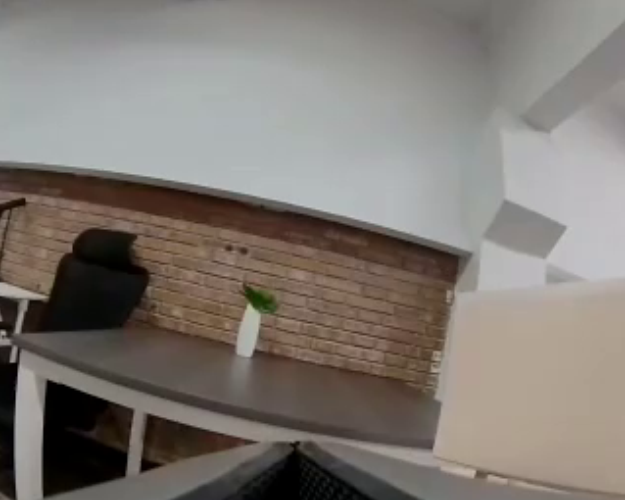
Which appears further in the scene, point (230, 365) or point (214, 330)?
point (214, 330)

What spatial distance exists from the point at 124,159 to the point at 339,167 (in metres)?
1.09

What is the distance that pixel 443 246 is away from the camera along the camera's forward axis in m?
1.42

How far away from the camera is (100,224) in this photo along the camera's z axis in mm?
1384

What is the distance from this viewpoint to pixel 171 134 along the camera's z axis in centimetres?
139.5

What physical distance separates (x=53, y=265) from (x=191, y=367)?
127.2 cm

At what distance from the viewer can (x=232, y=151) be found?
139.8 centimetres

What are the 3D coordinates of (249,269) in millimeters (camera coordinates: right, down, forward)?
(-302, 92, 1405)

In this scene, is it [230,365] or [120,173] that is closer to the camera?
[230,365]

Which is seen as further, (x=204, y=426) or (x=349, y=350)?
(x=349, y=350)

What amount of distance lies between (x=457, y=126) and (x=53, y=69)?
257.5cm

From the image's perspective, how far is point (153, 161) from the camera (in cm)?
135.1

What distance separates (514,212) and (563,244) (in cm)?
55.0

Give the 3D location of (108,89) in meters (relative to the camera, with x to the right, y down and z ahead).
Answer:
(-1.163, -0.980, 1.436)

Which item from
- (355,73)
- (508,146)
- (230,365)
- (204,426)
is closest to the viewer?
(204,426)

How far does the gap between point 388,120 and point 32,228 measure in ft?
6.94

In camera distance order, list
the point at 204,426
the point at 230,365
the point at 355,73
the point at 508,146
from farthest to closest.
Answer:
the point at 355,73 → the point at 508,146 → the point at 230,365 → the point at 204,426

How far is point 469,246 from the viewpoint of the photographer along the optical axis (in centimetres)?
141.1

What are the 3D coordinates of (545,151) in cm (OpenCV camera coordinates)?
(123.3, -55.0, 135.1)

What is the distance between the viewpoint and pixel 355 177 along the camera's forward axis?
1428 mm

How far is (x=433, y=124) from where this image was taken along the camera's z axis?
1565mm

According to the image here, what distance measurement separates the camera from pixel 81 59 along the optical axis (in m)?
1.48

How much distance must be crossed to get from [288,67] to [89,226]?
1403 mm
